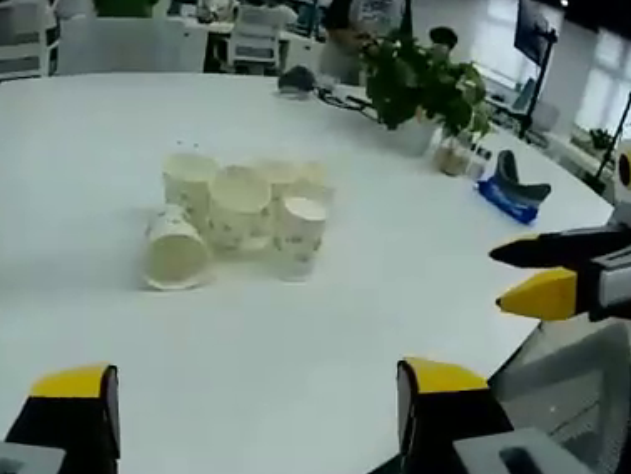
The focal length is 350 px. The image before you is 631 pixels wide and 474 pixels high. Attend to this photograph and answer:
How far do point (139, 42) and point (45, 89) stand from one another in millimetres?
353

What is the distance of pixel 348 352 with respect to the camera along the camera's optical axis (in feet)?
1.19

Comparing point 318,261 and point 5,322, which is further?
point 318,261

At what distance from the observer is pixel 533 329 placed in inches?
18.33

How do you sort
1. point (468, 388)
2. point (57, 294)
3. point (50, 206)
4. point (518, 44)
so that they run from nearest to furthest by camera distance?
point (468, 388), point (57, 294), point (50, 206), point (518, 44)

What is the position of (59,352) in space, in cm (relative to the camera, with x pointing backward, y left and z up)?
(-25.1, 23.0, -11.6)

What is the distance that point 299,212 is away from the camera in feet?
1.31

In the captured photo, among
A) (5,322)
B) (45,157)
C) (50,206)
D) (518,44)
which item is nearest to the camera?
(5,322)

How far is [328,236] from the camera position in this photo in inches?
20.41

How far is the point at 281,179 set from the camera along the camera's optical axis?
44.7 cm

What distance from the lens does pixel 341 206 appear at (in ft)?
1.97

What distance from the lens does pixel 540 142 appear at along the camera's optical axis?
279.0cm

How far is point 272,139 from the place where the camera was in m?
0.77

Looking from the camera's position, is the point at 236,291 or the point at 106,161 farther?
the point at 106,161

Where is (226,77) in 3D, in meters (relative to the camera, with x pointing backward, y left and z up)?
(-1.134, 0.306, 0.566)

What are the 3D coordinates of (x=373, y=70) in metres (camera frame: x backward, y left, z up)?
(-0.872, -0.169, 0.441)

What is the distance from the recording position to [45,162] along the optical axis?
0.47 metres

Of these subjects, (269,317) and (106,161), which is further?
(106,161)

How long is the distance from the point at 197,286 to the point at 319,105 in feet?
2.86

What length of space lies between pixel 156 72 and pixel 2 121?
578 millimetres

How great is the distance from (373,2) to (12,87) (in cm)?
159.4

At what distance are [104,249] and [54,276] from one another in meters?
0.07

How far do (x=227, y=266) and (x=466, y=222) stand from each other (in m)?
0.50
